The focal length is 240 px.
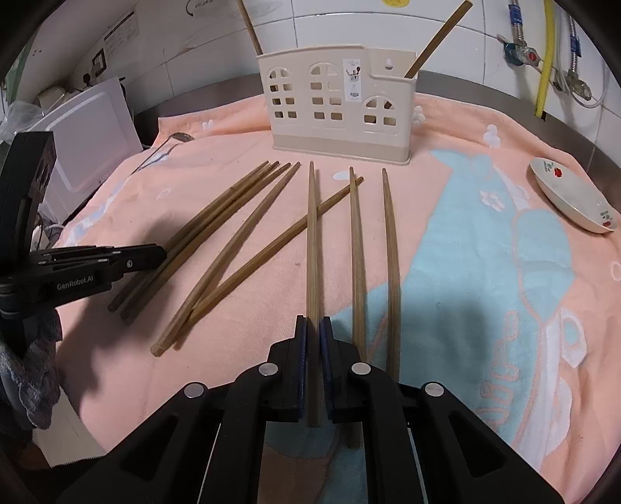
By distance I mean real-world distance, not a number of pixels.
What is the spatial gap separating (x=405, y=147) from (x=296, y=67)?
0.522 feet

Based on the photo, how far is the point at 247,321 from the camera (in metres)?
0.14

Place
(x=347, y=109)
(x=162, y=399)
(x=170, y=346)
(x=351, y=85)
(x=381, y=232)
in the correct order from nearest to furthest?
(x=162, y=399) < (x=170, y=346) < (x=381, y=232) < (x=351, y=85) < (x=347, y=109)

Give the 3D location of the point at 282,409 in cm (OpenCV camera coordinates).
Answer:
(-0.8, 4.4, 6.2)

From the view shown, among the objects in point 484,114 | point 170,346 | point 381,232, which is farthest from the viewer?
point 484,114

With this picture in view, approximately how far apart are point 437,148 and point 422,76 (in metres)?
0.13

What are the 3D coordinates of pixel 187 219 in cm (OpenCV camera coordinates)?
(-12.4, -4.5, 21.8)

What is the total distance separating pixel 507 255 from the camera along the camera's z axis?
0.484ft

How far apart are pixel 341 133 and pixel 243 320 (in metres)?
0.23

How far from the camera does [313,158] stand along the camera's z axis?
27.6 centimetres

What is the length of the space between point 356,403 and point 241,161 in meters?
0.31

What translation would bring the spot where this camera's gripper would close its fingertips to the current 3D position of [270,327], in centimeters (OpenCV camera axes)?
(-2.4, 0.1, 0.5)

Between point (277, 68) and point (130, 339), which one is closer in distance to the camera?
point (130, 339)

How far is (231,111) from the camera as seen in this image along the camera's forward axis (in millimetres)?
386

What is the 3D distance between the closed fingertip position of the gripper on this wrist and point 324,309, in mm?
16

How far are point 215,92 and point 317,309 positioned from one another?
48.7 centimetres

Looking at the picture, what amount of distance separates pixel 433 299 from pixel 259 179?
210mm

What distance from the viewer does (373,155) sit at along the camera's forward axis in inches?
10.12

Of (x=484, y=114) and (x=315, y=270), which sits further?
(x=484, y=114)

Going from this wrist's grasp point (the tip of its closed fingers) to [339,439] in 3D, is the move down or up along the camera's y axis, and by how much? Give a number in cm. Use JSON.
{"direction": "down", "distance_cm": 4.7}

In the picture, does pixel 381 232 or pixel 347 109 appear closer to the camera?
pixel 381 232

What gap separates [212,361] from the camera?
122 millimetres

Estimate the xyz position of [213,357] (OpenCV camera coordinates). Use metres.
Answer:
(-0.056, 0.055, 0.123)

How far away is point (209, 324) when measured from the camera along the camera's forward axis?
0.14 m

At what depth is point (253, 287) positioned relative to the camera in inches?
6.07

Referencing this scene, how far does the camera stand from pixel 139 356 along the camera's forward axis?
12.3 centimetres

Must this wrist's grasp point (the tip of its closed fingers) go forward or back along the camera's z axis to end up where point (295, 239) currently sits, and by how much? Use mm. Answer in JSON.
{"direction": "forward", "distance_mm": 52}
